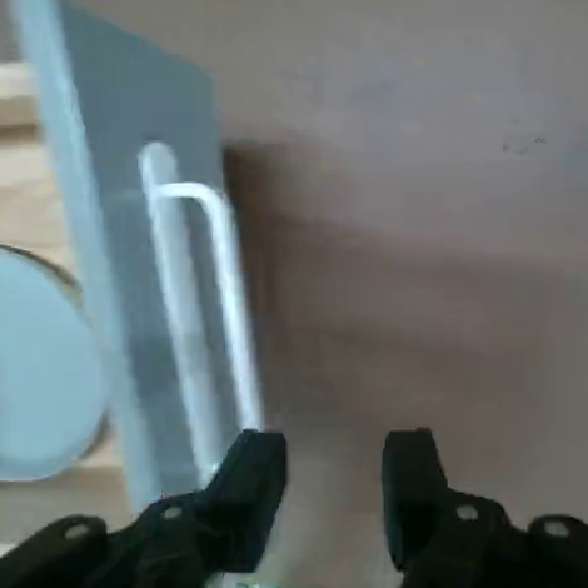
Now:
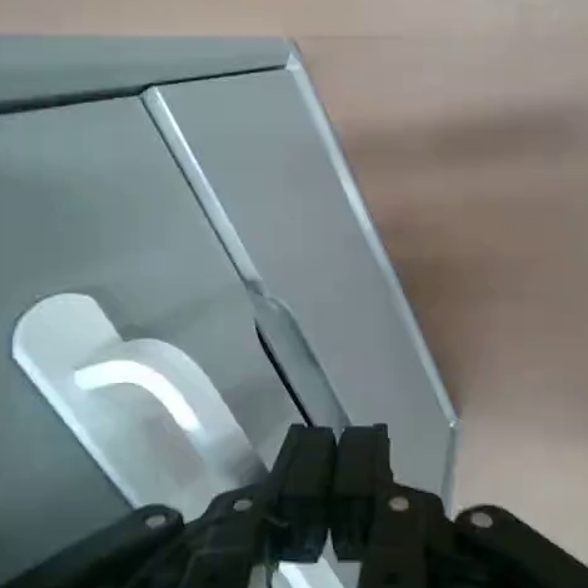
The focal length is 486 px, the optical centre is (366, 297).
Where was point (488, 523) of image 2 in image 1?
on the gripper
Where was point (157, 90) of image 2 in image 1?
out of view
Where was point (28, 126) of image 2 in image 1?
out of view
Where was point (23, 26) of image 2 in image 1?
out of view
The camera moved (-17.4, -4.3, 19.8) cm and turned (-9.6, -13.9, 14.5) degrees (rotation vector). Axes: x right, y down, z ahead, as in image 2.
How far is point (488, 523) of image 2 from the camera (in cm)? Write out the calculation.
Same point in image 1: it moves with the camera, so can't triangulate
Estimated depth ~ 9.6 cm
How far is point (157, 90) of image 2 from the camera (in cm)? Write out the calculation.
Same point in image 1: out of view, so can't triangulate
Estimated depth ~ 20.1 cm
